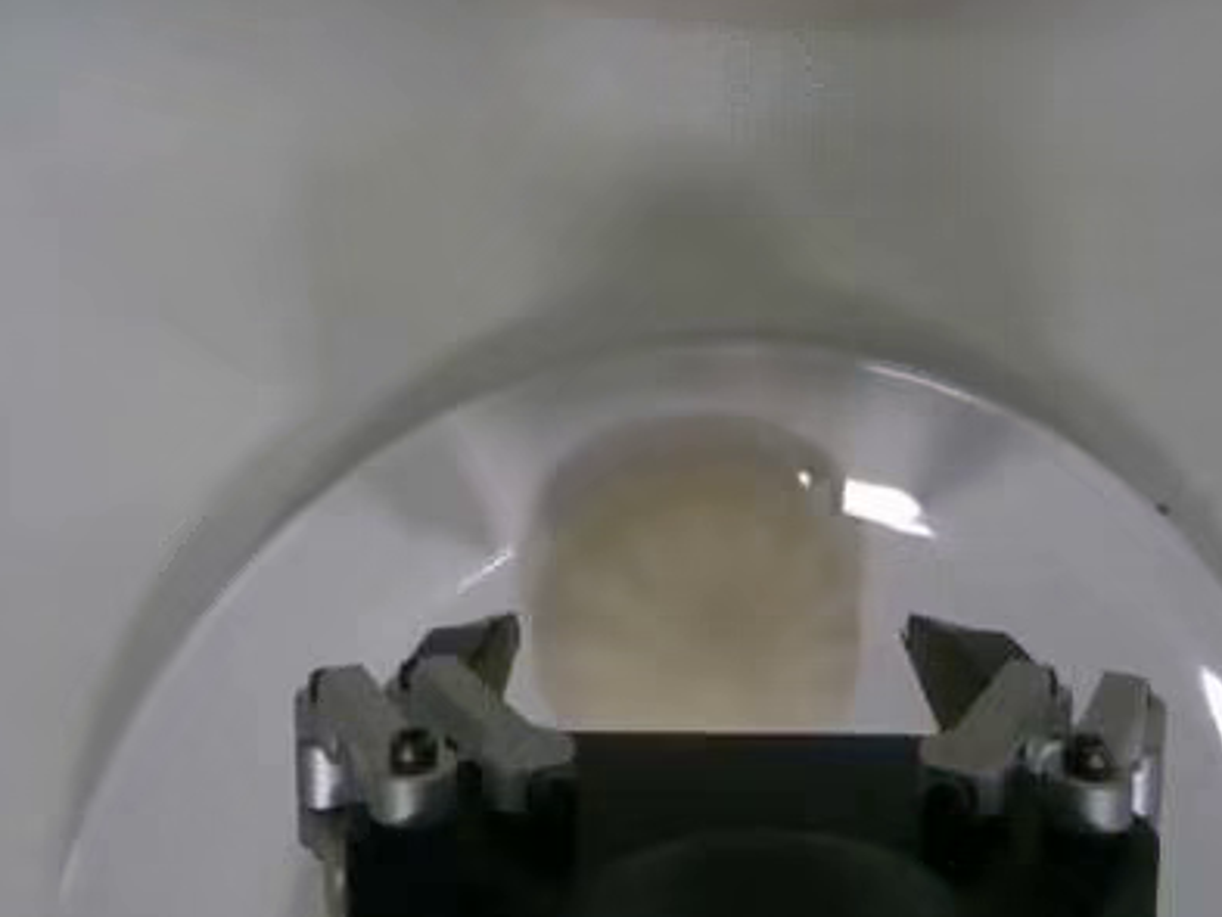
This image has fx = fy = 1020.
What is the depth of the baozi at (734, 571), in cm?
25.9
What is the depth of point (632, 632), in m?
0.254
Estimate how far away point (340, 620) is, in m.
0.238
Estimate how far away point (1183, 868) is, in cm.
26.5
